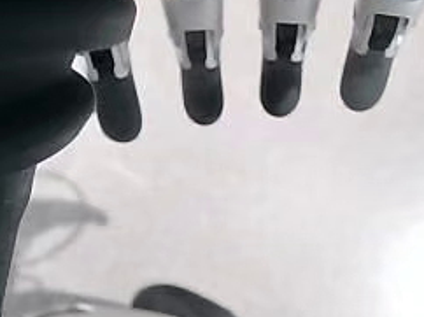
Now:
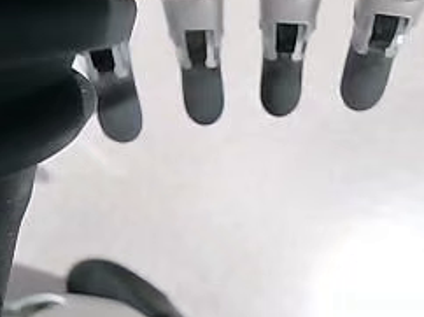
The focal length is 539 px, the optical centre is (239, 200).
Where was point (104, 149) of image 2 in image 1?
[149, 173]
